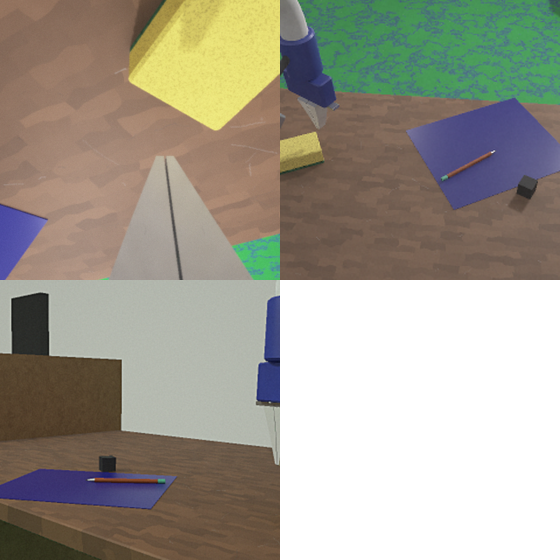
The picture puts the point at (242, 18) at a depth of 13.6 centimetres.
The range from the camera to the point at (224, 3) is 13.1 centimetres.
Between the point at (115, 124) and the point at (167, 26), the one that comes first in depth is the point at (167, 26).
